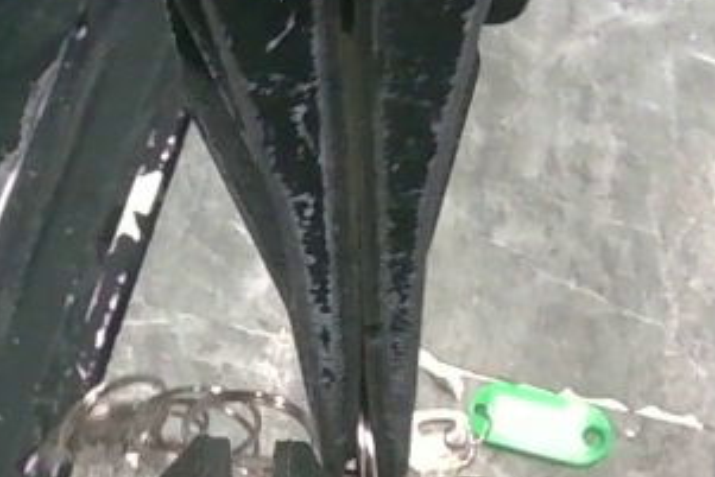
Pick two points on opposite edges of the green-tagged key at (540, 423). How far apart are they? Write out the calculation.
Physical span ~ 4.8 cm
Opposite edges: (472, 407), (610, 440)
Span in pixels = sqrt((610 - 472)**2 + (440 - 407)**2) = 142 px
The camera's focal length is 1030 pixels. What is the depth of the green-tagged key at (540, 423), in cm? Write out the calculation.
Distance from the camera = focal length * physical span / span in pixels = 1030 * 4.8 / 142 = 34.8 cm
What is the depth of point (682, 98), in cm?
38.3
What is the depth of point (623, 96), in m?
0.388
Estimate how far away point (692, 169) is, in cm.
37.4
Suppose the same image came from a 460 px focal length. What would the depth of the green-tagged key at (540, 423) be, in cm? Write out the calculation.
Distance from the camera = focal length * physical span / span in pixels = 460 * 4.8 / 142 = 15.5 cm
